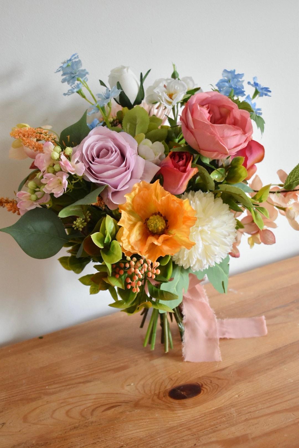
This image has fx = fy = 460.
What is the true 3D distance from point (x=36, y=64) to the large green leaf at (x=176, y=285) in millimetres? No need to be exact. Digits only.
392
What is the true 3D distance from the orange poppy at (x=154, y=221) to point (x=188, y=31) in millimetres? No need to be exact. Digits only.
411
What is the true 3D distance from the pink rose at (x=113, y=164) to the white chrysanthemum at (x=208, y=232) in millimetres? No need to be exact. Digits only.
154
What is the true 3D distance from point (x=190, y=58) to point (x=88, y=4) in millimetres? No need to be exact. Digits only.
201
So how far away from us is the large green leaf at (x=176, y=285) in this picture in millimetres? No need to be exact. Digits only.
635
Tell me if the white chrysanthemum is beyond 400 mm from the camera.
yes
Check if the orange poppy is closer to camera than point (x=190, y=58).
yes
